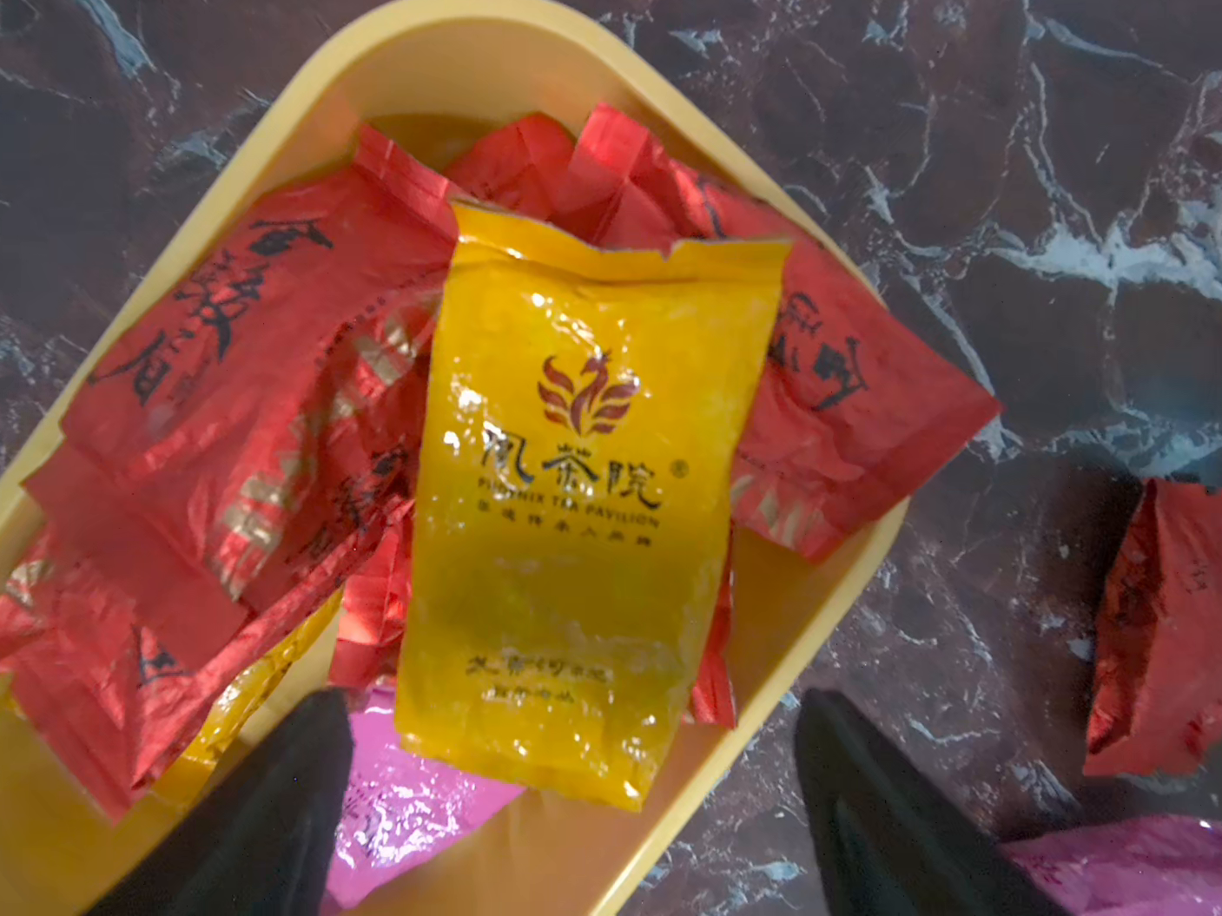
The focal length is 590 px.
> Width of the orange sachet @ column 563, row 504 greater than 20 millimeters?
Yes.
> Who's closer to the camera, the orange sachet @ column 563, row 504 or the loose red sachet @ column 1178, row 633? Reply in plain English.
Between the loose red sachet @ column 1178, row 633 and the orange sachet @ column 563, row 504, the nearer to the camera turns out to be the orange sachet.
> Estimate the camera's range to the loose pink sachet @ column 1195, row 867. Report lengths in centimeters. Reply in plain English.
The distance between the lens and the loose pink sachet @ column 1195, row 867 is 19.6 centimeters.
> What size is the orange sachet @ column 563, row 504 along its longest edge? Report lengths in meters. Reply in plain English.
Measured along its longest side, the orange sachet @ column 563, row 504 is about 0.101 meters.
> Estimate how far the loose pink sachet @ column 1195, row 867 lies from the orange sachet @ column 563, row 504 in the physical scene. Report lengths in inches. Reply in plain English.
The distance separating the orange sachet @ column 563, row 504 and the loose pink sachet @ column 1195, row 867 is roughly 10.6 inches.
